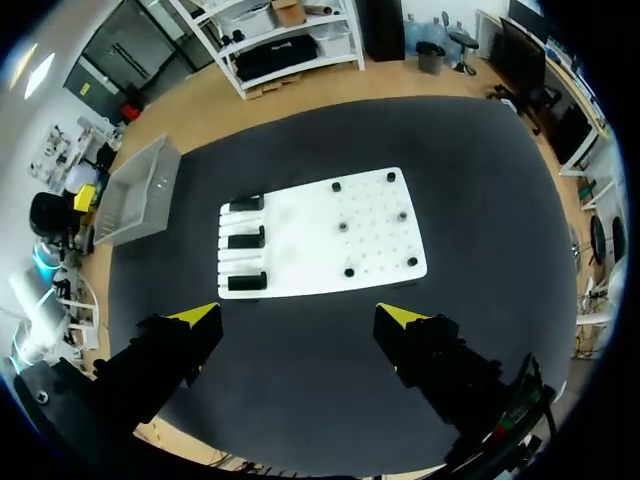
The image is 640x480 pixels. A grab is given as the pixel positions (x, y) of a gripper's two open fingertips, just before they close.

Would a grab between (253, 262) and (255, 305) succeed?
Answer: Yes

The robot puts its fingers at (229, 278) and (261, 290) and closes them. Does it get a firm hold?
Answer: No

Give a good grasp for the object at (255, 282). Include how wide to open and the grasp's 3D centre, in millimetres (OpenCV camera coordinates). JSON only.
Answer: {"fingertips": [[250, 269], [252, 298]], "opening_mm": 41, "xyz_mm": [-77, 71, 284]}

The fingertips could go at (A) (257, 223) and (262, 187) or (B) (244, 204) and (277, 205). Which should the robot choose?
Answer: A

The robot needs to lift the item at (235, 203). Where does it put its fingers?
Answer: [[249, 218], [250, 196]]

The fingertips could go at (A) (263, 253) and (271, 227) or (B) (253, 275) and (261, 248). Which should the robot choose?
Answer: A

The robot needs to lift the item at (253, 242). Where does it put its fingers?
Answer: [[252, 229], [253, 256]]

